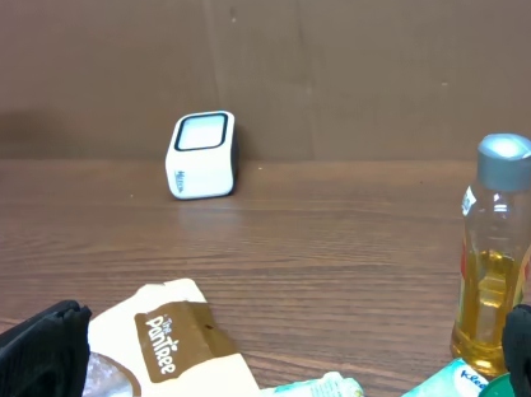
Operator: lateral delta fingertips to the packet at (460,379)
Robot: right 9.4 cm
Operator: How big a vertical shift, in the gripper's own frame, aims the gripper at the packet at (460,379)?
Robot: down 14.9 cm
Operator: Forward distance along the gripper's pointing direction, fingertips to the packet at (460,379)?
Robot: ~10.5 cm
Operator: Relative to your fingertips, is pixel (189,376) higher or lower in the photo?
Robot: lower
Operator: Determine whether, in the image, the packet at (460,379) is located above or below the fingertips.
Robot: below
